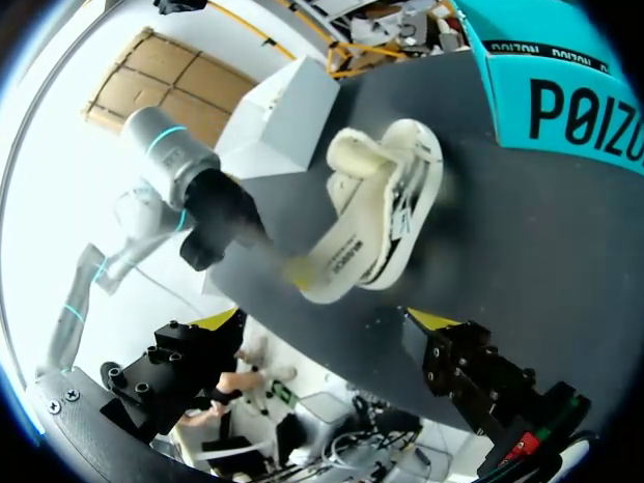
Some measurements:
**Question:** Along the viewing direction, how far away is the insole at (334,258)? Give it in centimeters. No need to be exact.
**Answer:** approximately 27 cm

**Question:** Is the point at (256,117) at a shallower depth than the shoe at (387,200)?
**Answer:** no

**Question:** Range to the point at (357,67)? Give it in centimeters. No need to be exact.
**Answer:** approximately 160 cm

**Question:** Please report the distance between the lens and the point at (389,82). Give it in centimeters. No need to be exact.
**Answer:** approximately 39 cm

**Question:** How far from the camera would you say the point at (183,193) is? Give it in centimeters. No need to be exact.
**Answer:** approximately 23 cm

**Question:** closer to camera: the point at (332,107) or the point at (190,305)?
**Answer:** the point at (332,107)

